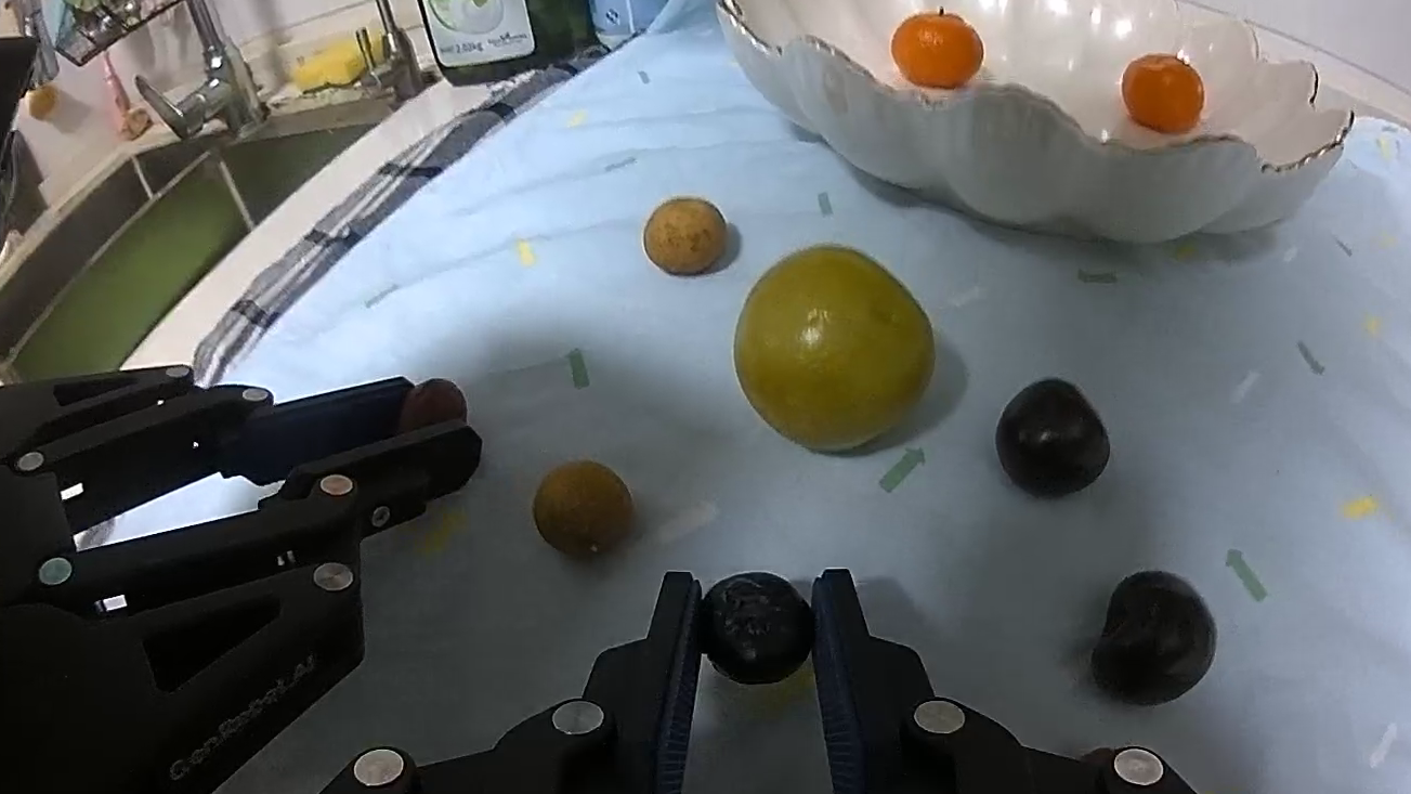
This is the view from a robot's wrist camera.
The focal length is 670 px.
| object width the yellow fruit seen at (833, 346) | 4.5 cm |
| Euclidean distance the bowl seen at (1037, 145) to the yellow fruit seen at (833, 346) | 8.7 cm |
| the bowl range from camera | 16.1 cm |
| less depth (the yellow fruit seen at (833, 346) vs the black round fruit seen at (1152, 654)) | The black round fruit |
